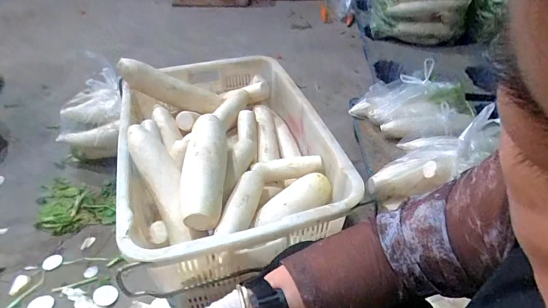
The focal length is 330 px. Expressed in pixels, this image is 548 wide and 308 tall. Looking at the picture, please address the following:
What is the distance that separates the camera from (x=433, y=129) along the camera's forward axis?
3.470ft

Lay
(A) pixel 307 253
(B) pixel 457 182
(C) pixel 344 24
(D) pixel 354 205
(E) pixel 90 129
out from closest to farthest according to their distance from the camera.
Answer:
(B) pixel 457 182, (A) pixel 307 253, (D) pixel 354 205, (E) pixel 90 129, (C) pixel 344 24

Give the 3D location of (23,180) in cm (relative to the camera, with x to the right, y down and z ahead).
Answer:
(-80.0, 8.4, 105.3)

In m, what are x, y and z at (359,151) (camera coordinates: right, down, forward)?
(0.313, -0.011, 1.229)

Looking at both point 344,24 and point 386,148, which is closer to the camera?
point 386,148

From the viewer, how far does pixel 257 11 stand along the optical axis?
167.1cm

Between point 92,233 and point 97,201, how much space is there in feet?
0.35

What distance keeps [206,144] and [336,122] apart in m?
0.83

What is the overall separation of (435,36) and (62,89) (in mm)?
1595

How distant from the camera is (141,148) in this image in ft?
2.29

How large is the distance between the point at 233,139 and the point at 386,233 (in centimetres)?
57.3

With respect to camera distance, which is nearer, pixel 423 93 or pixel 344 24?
pixel 423 93

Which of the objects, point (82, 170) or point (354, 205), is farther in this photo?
point (82, 170)

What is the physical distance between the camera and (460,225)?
11.69 inches

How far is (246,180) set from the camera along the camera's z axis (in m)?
0.73

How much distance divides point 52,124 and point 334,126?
1.09m

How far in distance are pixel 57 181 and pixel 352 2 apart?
1.73 meters

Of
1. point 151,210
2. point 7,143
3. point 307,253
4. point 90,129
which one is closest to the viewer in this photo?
point 307,253

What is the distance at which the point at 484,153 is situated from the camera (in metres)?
0.74

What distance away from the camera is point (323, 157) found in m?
0.79

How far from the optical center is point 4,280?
2.781 feet

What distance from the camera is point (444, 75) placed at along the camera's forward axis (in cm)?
147.7

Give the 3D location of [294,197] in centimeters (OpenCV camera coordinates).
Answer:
(4.3, 9.3, 71.6)
